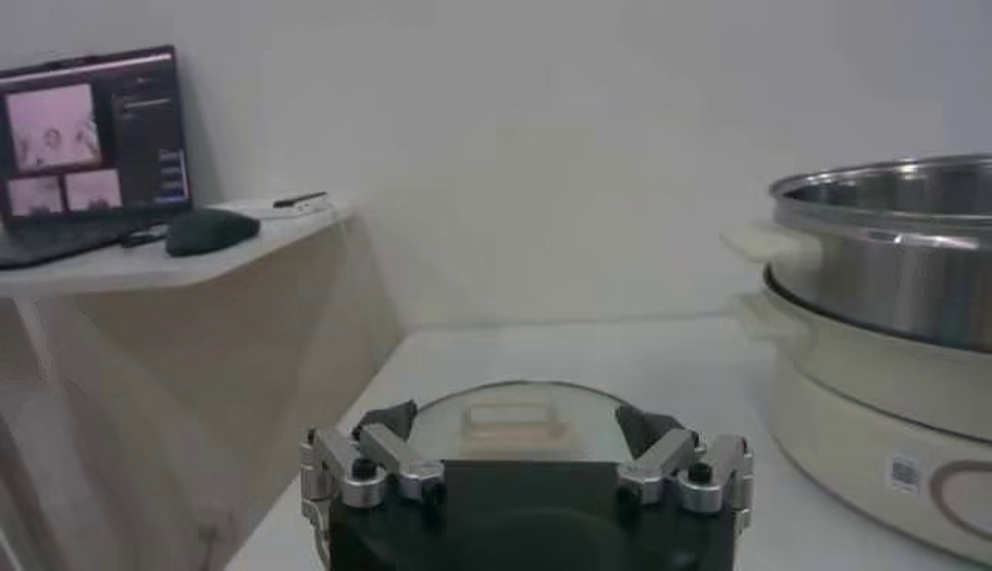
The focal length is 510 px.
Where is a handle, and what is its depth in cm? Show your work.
Location: (763, 242)
Edge pixels: (721, 238), (820, 247)
Size in the image = √((820 − 721)² + (247 − 238)²) = 99 px
True size ≈ 7.1 cm
Depth = focal length × true size ÷ size in the image = 510 × 7.1 ÷ 99 = 36.6 cm
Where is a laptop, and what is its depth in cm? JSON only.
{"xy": [95, 177], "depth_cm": 80.3}
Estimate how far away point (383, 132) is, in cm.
74.3
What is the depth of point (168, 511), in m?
1.047
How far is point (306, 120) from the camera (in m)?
0.758
